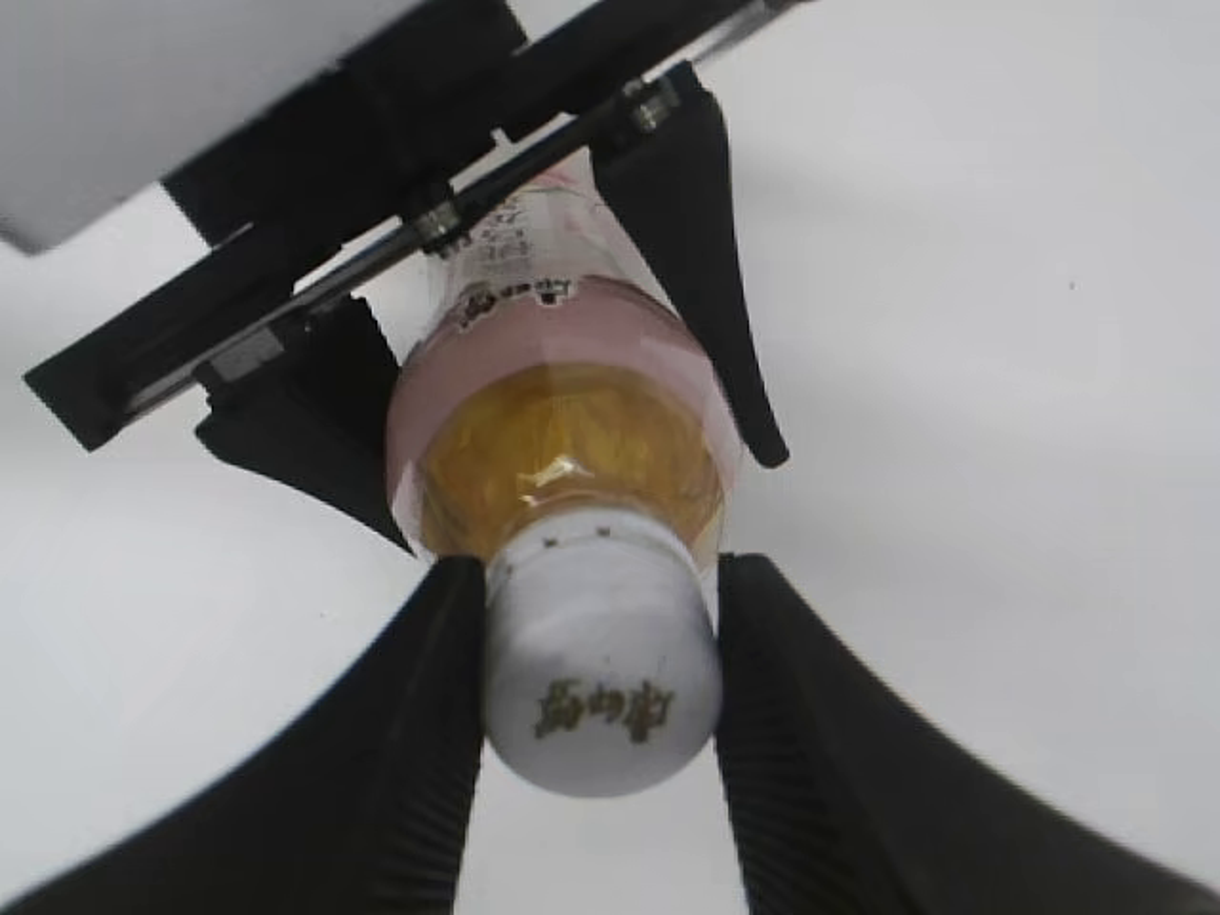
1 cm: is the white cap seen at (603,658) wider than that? Yes
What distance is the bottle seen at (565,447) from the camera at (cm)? That's 12.5 cm.
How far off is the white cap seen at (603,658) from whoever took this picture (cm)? That's 9.8 cm.
